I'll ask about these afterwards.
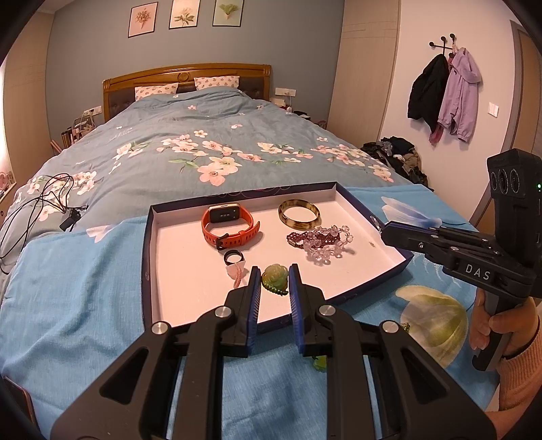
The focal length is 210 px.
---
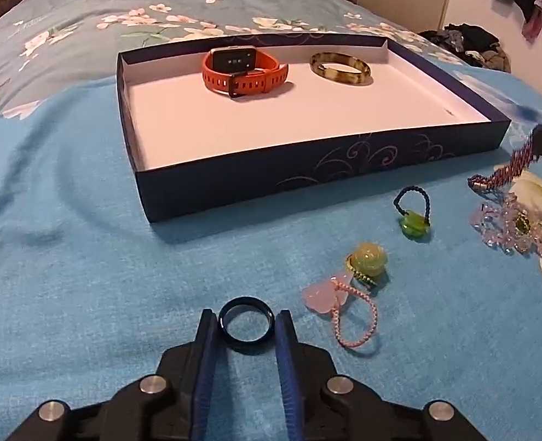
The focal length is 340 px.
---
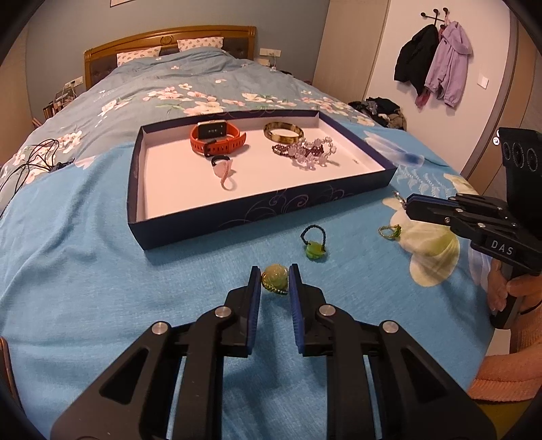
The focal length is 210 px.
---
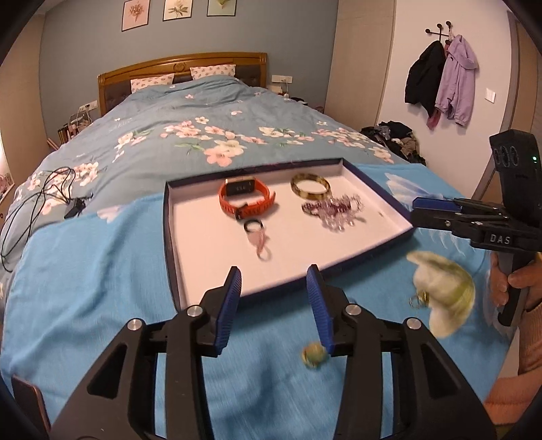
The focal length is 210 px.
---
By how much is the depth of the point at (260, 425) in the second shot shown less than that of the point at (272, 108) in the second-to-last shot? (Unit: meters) 0.533
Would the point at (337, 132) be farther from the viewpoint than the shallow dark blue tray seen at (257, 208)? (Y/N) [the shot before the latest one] Y
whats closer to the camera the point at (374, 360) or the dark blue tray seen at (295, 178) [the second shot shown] point at (374, 360)
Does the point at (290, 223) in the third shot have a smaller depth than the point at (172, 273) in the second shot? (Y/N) N
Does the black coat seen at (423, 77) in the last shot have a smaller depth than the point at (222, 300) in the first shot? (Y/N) N
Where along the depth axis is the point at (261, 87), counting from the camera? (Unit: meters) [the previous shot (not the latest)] 0.889
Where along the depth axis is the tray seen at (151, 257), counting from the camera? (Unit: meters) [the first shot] 0.202
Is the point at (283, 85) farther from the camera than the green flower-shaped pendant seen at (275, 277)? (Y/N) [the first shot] Y
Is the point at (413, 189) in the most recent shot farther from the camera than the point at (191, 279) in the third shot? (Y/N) Y
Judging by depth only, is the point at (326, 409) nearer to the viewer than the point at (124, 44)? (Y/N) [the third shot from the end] Y
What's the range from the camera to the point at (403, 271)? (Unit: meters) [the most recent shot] 0.208
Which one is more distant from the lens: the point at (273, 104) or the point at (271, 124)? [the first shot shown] point at (273, 104)
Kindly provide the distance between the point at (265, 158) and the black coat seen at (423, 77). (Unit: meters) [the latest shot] 1.537
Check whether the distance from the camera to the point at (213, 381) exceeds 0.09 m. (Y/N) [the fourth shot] Y
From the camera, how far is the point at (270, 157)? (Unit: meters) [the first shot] 0.704
